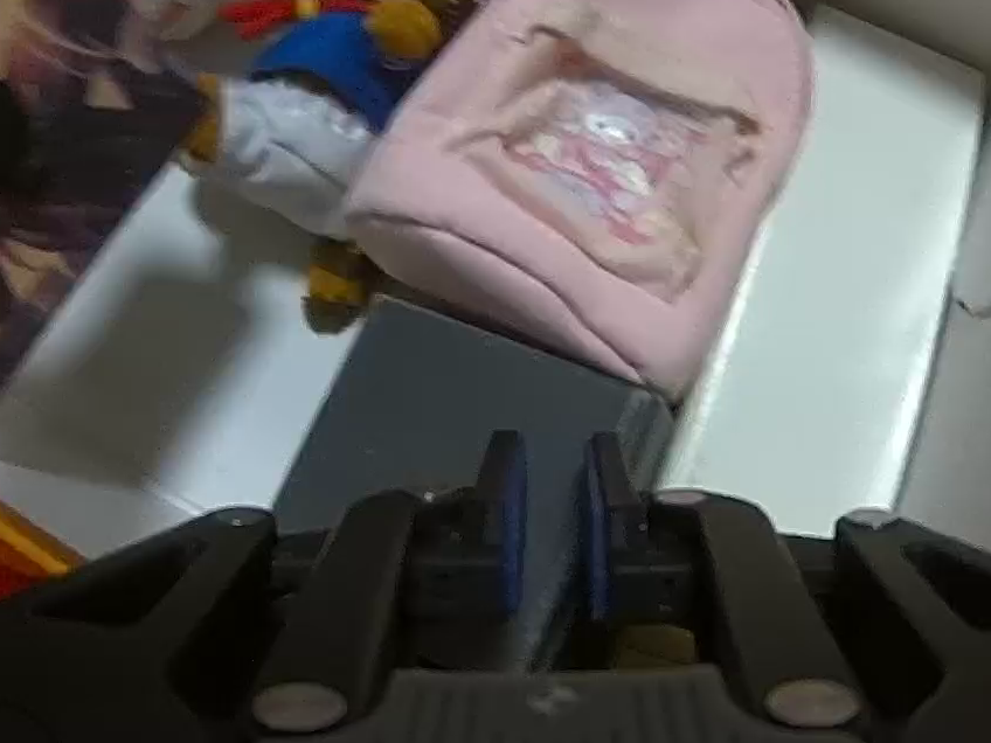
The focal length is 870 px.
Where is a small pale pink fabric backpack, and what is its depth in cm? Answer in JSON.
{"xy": [581, 169], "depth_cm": 20.0}
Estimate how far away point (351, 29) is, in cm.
21.1
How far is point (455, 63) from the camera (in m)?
0.201
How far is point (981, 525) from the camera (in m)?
0.162
